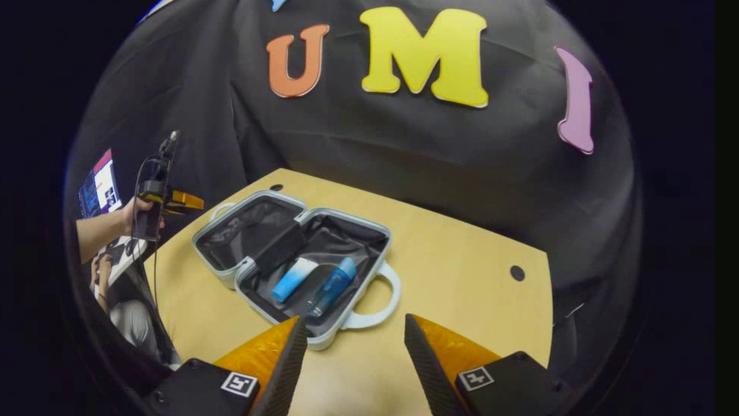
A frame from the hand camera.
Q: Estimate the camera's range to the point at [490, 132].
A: 0.518 metres.
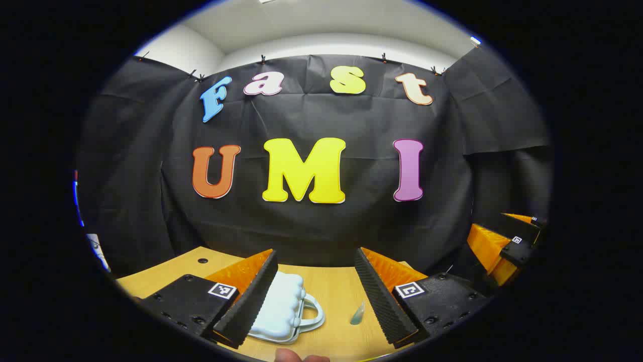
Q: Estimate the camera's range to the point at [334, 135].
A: 0.610 metres.
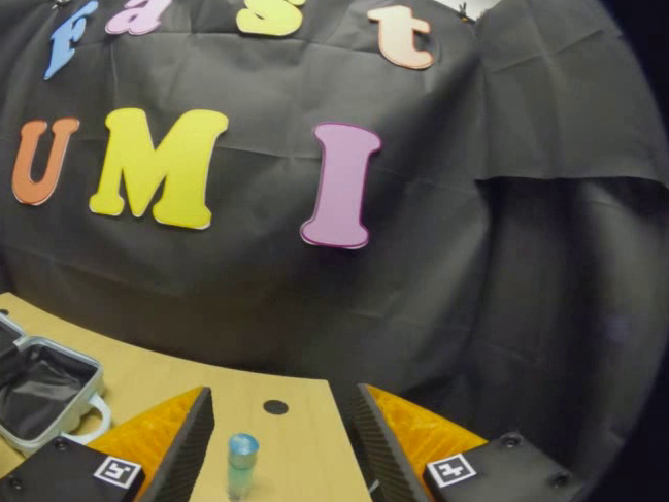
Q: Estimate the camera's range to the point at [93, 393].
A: 0.394 metres.
